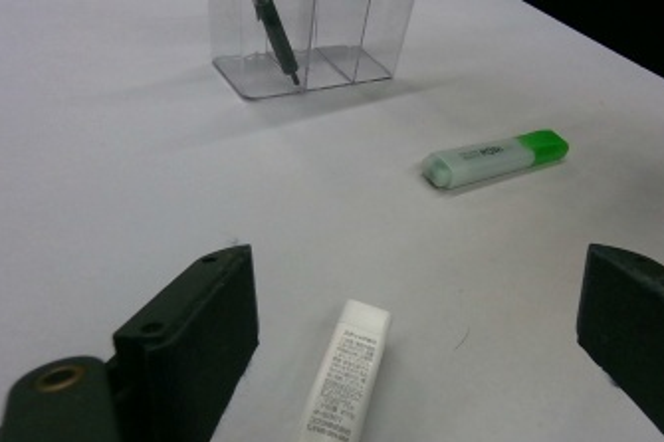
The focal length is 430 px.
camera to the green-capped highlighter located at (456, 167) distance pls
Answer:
253mm.
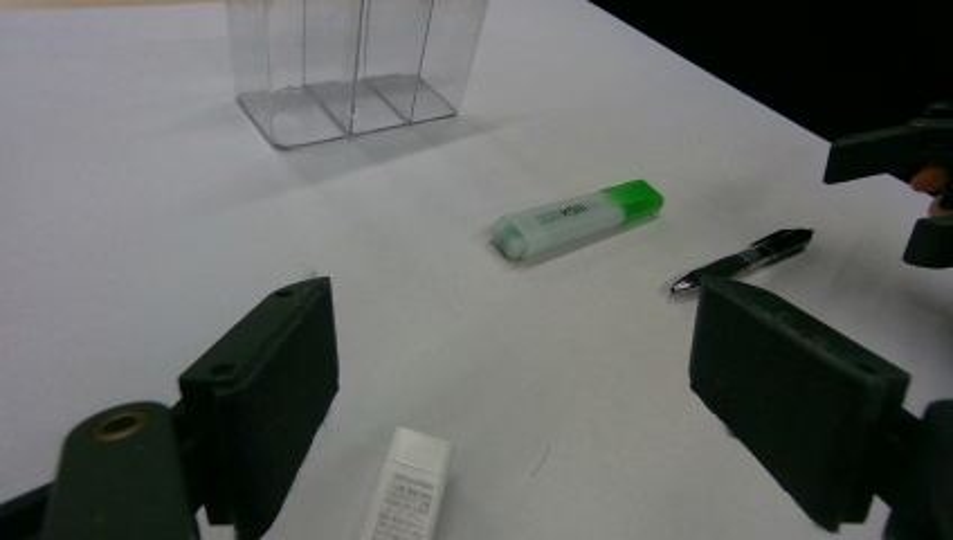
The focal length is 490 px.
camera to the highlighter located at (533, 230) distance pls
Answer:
242mm.
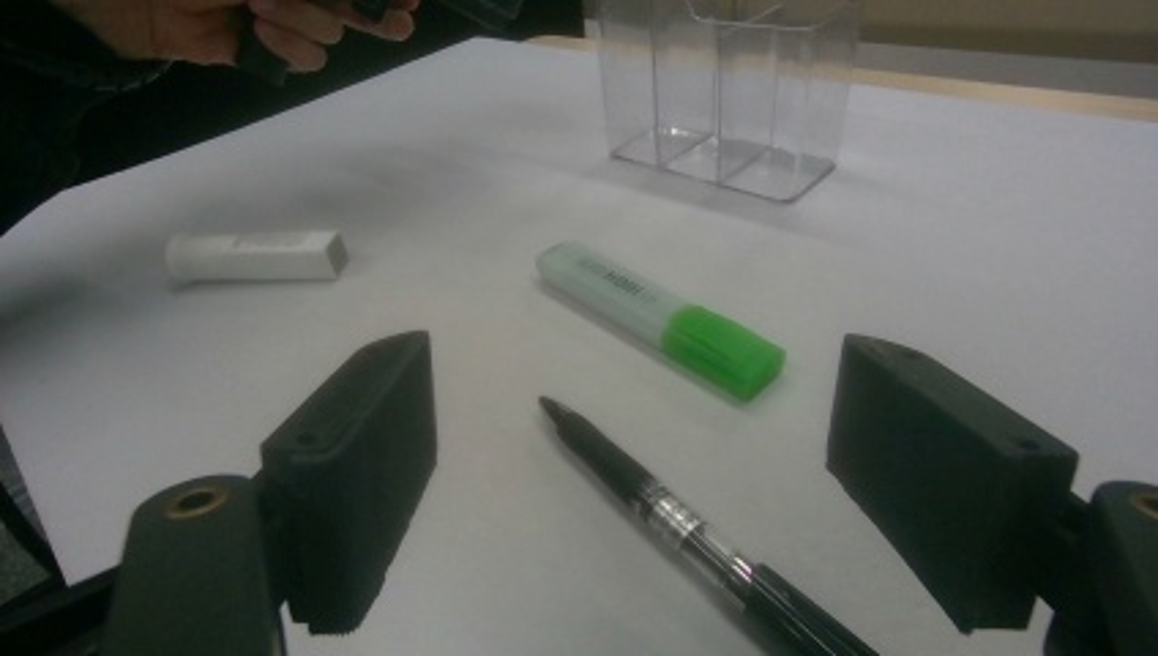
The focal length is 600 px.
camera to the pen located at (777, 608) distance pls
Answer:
146mm.
